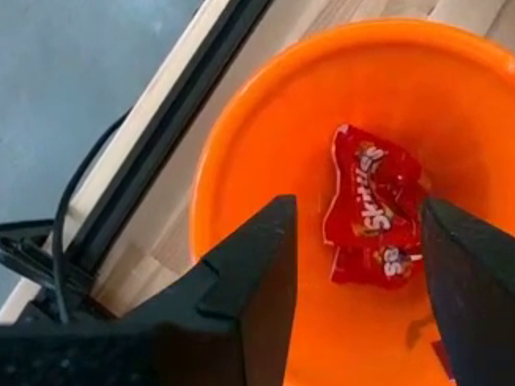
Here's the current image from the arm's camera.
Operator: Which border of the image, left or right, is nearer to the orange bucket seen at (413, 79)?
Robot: Right
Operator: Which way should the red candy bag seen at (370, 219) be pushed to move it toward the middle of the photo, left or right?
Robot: Left
